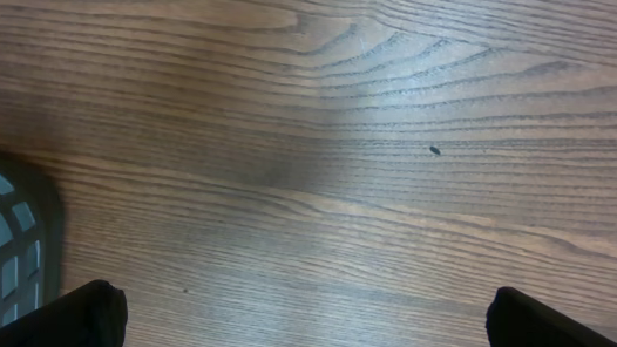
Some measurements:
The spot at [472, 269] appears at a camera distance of 297 millimetres.
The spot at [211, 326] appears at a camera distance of 310 millimetres.
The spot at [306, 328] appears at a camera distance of 310 millimetres.
